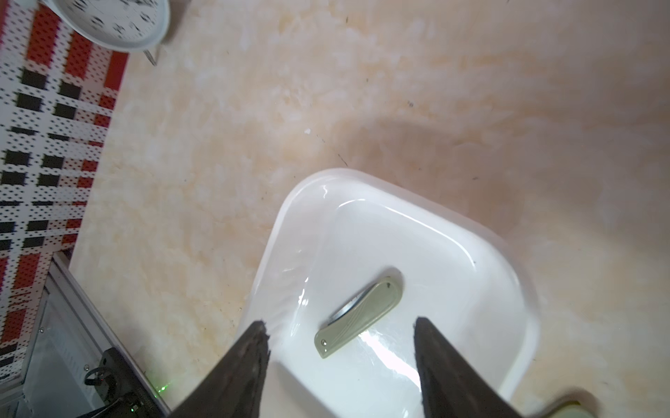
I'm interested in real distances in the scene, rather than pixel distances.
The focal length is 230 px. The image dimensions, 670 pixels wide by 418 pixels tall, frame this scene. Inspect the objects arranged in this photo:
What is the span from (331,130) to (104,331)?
0.46 m

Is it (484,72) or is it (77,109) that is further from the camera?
(77,109)

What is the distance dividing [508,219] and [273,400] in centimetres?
27.7

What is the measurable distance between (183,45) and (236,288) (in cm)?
29.7

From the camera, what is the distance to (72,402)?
39.4 centimetres

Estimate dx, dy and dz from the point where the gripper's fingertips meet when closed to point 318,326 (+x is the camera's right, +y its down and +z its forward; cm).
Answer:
(-1.7, 5.9, 13.4)

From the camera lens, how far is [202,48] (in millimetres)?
290

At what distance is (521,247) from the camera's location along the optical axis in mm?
169

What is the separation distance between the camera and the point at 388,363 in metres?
0.20

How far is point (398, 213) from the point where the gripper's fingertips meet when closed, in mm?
126

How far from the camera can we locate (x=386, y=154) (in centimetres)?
20.5

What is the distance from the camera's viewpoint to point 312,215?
186mm

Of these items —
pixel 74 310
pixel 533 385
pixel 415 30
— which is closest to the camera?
pixel 533 385

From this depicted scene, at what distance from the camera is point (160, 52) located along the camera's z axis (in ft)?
1.05

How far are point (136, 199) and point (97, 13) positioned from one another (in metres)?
0.21

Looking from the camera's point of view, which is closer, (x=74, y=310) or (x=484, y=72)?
(x=484, y=72)

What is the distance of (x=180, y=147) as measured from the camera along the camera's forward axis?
1.001ft

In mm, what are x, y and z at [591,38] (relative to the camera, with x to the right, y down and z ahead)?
(172, -105, 157)

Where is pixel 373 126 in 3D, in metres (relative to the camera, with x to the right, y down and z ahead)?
(0.034, -0.066, 0.210)

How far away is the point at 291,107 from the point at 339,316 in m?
0.20

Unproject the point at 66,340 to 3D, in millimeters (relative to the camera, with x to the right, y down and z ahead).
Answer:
(-470, 218, 409)

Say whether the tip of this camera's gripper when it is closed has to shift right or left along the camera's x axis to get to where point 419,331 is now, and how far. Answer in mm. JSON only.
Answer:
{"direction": "right", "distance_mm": 34}

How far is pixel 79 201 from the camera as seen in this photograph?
40.9 cm

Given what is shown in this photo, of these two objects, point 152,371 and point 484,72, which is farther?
point 152,371

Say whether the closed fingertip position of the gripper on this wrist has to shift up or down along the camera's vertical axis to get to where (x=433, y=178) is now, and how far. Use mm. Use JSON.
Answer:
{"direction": "up", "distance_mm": 72}

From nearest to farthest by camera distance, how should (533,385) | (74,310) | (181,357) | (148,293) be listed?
(533,385)
(181,357)
(148,293)
(74,310)

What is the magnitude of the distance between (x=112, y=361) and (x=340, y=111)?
46.0cm
